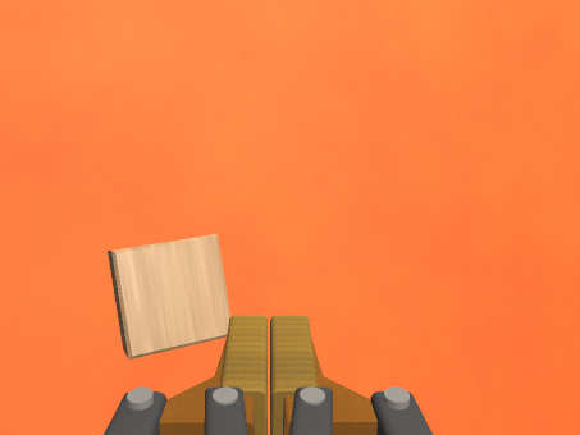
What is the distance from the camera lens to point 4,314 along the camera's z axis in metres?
0.155

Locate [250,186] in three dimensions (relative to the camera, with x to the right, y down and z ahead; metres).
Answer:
(-0.014, -0.011, 0.186)

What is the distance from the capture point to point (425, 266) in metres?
0.211

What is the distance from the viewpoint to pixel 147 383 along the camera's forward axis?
0.169 metres

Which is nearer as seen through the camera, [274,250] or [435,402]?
[274,250]

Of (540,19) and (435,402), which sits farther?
(540,19)

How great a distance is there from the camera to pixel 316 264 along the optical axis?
0.636ft

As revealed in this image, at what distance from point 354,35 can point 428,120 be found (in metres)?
0.045

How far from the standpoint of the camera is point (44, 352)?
158mm

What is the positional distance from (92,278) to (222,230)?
44 mm

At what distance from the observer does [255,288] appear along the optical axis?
0.606 feet

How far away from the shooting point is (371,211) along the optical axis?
0.669 ft

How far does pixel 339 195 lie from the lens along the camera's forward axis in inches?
7.84

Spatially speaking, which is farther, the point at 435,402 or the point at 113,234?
the point at 435,402

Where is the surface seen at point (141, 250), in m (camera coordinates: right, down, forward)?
(-0.042, 0.009, 0.151)

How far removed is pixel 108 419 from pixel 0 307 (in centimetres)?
4.6

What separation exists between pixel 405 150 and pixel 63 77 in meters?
0.125

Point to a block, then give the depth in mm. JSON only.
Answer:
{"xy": [169, 294], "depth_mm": 153}
